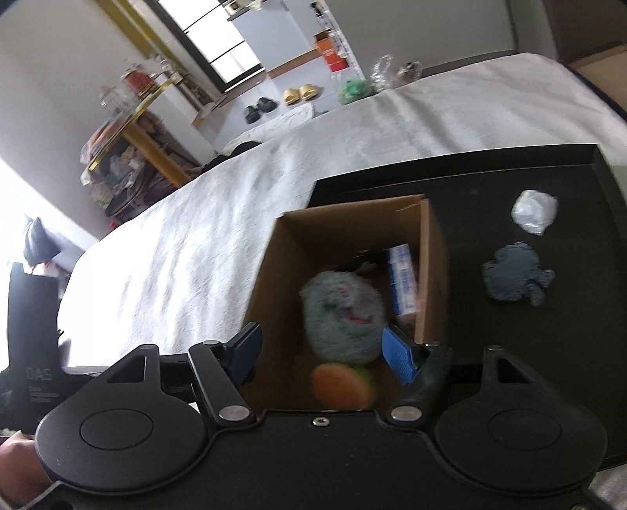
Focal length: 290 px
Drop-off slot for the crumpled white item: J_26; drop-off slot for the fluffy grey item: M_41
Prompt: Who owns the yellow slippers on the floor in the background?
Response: Can't tell from the photo

Prompt: What's the straight distance from the open brown cardboard box at (349, 219) over to the glossy black tray at (470, 188)?
Response: 163 mm.

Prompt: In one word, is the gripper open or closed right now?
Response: Open

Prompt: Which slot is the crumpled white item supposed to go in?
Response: Slot J_26

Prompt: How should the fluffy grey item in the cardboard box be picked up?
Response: Gently, with a light squeeze

